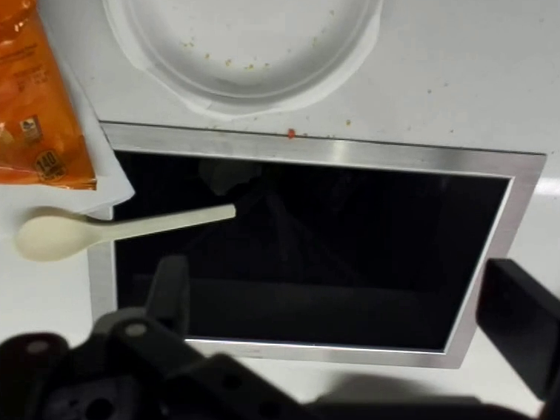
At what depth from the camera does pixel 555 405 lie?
8.9 cm

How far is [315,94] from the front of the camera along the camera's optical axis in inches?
12.71

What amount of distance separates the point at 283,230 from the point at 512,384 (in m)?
0.244

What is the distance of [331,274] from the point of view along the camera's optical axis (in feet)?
1.284

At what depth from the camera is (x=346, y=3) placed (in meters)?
0.298

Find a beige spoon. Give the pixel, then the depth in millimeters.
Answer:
(55,235), 348 millimeters

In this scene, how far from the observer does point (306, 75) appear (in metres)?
0.317

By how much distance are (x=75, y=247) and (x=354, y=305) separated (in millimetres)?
203

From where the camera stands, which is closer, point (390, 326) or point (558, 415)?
point (558, 415)

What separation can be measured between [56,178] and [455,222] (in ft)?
0.843

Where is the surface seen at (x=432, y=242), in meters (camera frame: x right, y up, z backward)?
(0.103, -0.023, -0.383)

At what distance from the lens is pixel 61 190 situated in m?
0.337

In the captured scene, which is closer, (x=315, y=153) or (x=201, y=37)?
(x=201, y=37)

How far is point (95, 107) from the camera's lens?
31.6 centimetres

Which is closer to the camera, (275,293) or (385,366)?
(275,293)

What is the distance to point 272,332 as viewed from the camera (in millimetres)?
410

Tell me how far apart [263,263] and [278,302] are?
0.037 meters

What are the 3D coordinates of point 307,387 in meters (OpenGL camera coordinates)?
(0.021, -0.145, -0.442)
